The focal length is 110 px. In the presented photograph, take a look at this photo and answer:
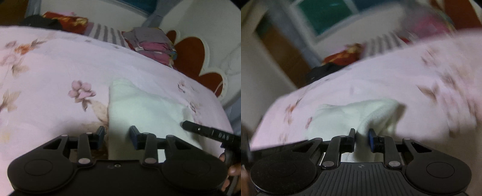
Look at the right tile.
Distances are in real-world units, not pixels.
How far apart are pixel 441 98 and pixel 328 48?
190.9cm

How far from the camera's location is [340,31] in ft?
4.819

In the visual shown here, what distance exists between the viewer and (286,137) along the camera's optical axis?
0.318m

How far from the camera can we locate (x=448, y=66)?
19.9cm

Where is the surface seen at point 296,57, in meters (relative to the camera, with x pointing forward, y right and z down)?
(1.786, -1.279, -0.917)

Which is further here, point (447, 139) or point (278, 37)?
point (278, 37)

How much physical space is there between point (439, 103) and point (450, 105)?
0.021m

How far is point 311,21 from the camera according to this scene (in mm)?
1348

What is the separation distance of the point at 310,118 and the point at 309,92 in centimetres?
17.8

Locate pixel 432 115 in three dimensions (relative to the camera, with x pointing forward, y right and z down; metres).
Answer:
(0.162, 0.120, 0.018)

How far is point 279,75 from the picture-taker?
6.677 feet

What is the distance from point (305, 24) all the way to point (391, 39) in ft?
4.756

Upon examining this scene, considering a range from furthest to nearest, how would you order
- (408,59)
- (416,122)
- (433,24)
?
(433,24), (408,59), (416,122)

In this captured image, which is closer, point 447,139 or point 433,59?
point 447,139

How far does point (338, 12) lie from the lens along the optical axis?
125.2 cm

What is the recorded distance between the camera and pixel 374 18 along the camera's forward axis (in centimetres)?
126.0

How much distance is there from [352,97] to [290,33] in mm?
1918

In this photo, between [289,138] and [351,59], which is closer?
[289,138]

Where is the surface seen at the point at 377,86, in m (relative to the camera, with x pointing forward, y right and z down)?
(0.271, 0.038, -0.045)

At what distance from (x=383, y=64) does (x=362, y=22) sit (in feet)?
4.897

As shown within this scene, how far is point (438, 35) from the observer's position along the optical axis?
682 millimetres

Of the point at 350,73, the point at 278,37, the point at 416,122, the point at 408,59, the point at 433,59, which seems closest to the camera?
the point at 416,122

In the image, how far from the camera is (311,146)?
2.90 inches
